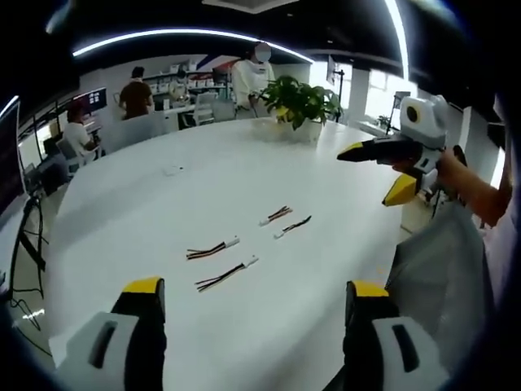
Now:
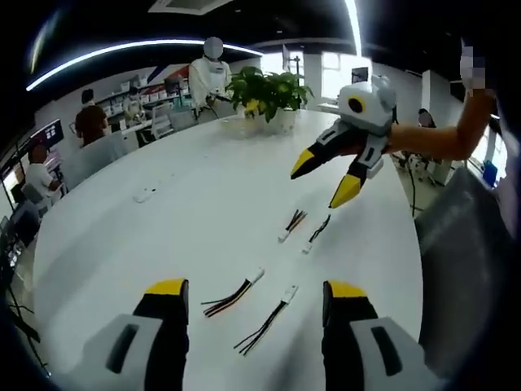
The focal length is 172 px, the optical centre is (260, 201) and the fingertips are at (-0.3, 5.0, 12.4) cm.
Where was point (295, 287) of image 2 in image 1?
[255, 257]
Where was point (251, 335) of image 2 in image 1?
[209, 279]
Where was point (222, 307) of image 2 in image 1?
[200, 255]
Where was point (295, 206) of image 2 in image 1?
[285, 202]
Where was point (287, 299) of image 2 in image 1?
[246, 264]
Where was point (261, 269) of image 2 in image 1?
[237, 238]
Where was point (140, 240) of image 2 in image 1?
[159, 203]
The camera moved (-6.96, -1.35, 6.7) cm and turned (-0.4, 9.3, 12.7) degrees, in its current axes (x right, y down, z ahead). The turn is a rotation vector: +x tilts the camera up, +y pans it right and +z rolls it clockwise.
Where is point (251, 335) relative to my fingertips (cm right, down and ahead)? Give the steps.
Same point in image 1: (209, 279)
Lens distortion: noticeable, but triangulation still works here
Corrected for the turn = (209, 279) rotated by (0.4, -9.3, -12.7) degrees = (197, 295)
Disparity in x = 197 - 251 = -54 px
Pixels from centre = 197 - 260 = -63 px
Depth = (focal length * move right - pixels from centre * move ahead) / disparity = (172 * (-6.96) - (-63) * 6.7) / (-54) = (-1197.12 - (-422.1)) / (-54) = -775.02 / (-54) = 14.4 cm
Right of the camera ~ -0.9 cm
Down from the camera ~ 14.4 cm
From the fingertips = (right, down, depth) - fingertips = (-0.9, 14.4, 14.4) - (-0.3, 5.0, 12.4) = (-0.6, 9.4, 2.0) cm
Is that point where the fingertips would close? no
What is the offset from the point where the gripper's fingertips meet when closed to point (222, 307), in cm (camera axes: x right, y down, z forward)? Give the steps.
Same point in image 1: (200, 255)
Lens distortion: noticeable, but triangulation still works here
Corrected for the turn = (200, 255) rotated by (0.4, -9.3, -12.7) degrees = (182, 273)
Disparity in x = 182 - 222 = -40 px
Pixels from centre = 182 - 260 = -78 px
Depth = (focal length * move right - pixels from centre * move ahead) / disparity = (172 * (-6.96) - (-78) * 6.7) / (-40) = (-1197.12 - (-522.6)) / (-40) = -674.52 / (-40) = 16.9 cm
Right of the camera ~ -4.3 cm
Down from the camera ~ 12.3 cm
From the fingertips = (right, down, depth) - fingertips = (-4.3, 12.3, 16.9) - (-0.3, 5.0, 12.4) = (-4.0, 7.3, 4.5) cm
Is that point where the fingertips would close? no
